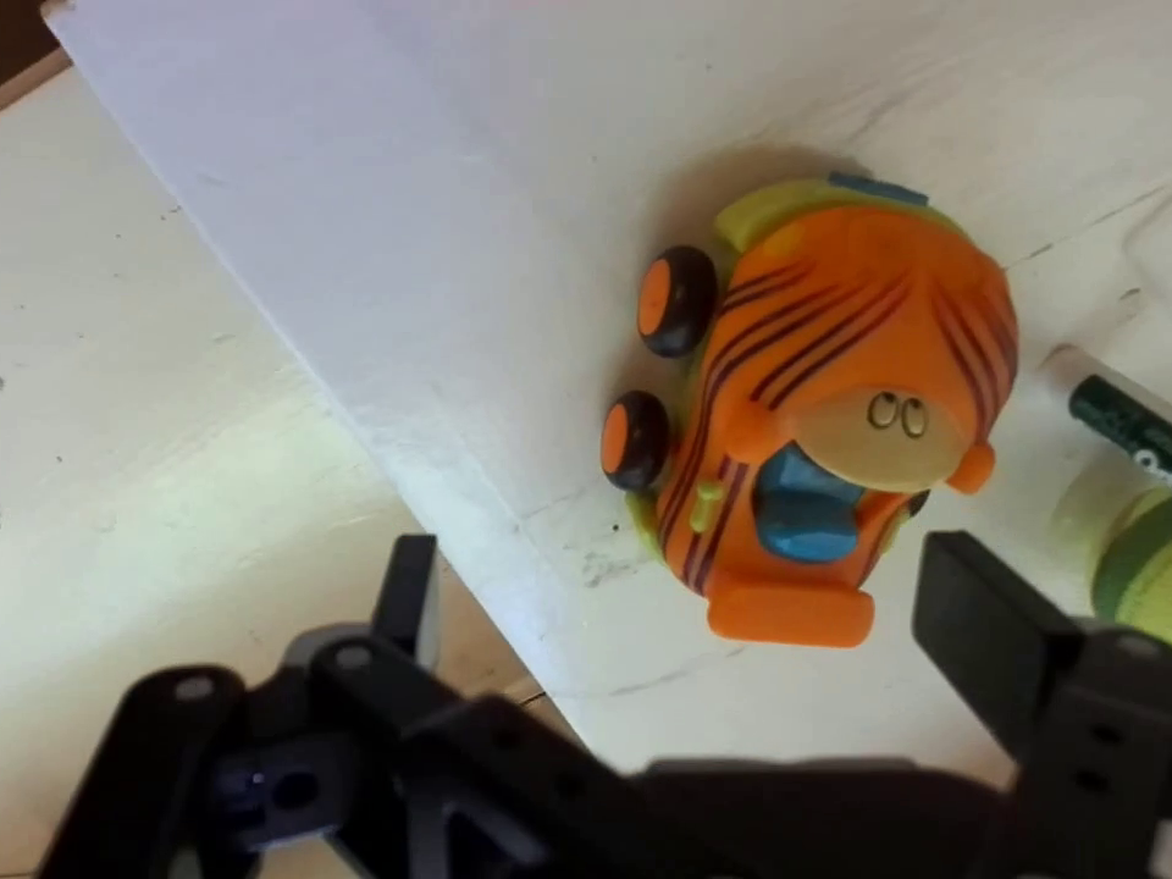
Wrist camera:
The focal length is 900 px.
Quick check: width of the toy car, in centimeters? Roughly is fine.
About 8 cm.
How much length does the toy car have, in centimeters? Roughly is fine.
About 12 cm.
